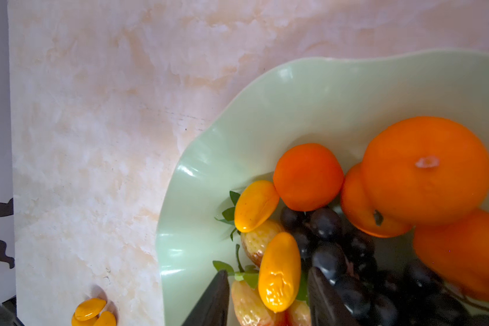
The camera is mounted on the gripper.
Question: Suppose the mint scalloped bowl at (329,101) and a cup placed at the exact middle of the image trade positions. Which way does the mint scalloped bowl at (329,101) travel, right or left?
Answer: left

Question: To reach the orange at (308,173) starting at the green leaf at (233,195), which would be the wrong way to move in the image, left or right?
Answer: left

Question: From the camera's view, the space between the green leaf and the orange at (308,173) lies on which side of the orange at (308,173), left or right?
Answer: left

